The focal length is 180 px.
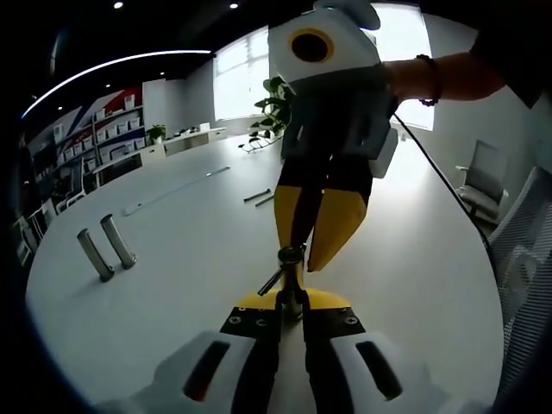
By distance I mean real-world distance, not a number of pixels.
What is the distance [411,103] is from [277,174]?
2219 millimetres

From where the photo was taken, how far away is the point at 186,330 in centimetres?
10.1

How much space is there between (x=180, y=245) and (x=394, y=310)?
0.764 ft

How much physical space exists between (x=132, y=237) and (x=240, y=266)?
0.632 feet

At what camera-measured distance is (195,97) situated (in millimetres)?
3849

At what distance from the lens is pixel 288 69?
103 mm

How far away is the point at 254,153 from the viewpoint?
0.614 m

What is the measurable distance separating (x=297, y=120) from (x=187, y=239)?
0.604 ft

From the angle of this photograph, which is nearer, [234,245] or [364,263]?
[364,263]

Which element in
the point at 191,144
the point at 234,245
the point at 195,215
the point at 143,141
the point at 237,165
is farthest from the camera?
the point at 143,141

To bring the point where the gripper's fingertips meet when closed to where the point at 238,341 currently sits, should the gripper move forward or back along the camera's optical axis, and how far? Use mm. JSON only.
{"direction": "back", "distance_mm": 60}

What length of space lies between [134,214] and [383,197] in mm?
462

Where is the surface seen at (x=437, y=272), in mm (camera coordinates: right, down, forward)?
(158, 65, 137)

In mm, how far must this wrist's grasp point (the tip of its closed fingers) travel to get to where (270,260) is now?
63

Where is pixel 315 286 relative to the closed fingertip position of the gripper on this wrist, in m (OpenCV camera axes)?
(0.019, 0.006, 0.029)

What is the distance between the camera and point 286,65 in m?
0.099

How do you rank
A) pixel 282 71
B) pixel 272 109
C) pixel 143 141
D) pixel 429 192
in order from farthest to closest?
pixel 143 141, pixel 272 109, pixel 429 192, pixel 282 71

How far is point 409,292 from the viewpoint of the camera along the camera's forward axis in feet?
0.410

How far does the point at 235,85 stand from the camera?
9.843 feet

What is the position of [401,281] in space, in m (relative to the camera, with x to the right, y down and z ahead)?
(0.106, 0.066, 0.138)

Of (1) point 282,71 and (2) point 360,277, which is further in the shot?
(2) point 360,277

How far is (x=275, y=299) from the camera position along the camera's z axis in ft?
0.309

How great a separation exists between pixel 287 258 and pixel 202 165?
1.731 feet

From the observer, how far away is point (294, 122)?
12.7 centimetres

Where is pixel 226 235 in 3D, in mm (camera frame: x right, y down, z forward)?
(-74, 30, 210)

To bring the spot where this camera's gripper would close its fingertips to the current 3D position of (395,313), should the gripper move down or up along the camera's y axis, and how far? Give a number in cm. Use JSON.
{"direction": "down", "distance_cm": 2.4}

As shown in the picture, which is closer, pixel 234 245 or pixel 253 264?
pixel 253 264
